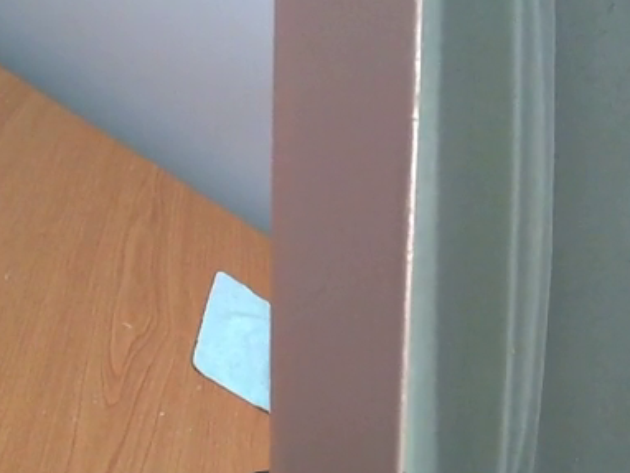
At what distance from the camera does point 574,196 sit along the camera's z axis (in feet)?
0.45

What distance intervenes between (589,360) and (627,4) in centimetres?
7.4

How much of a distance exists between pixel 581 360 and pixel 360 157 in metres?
0.10

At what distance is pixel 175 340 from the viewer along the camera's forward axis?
492 mm

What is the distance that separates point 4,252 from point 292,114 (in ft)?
1.40

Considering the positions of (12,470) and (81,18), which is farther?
(81,18)

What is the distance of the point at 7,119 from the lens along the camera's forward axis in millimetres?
546

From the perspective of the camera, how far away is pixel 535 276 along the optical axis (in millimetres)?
138

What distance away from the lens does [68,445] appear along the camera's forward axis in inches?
14.24

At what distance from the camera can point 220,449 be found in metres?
0.44

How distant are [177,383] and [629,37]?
0.39 meters

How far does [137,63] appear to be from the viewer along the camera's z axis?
25.92 inches

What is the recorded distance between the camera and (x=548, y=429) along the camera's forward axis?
140mm

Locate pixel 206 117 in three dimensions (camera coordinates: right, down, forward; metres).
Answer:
(-0.114, -0.125, 0.693)

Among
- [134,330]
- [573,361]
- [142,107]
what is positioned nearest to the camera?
[573,361]

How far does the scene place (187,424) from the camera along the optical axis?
43.5 centimetres

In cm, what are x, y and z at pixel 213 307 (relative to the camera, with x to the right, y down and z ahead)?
(-8.7, 6.1, 55.4)

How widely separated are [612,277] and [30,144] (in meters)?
0.51

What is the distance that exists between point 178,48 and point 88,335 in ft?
1.11

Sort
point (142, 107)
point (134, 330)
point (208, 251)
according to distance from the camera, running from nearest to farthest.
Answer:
point (134, 330) < point (208, 251) < point (142, 107)

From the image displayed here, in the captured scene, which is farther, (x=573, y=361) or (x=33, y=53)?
(x=33, y=53)

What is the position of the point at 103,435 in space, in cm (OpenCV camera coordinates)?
(-12.8, 12.0, 38.2)

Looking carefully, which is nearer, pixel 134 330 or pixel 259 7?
pixel 134 330
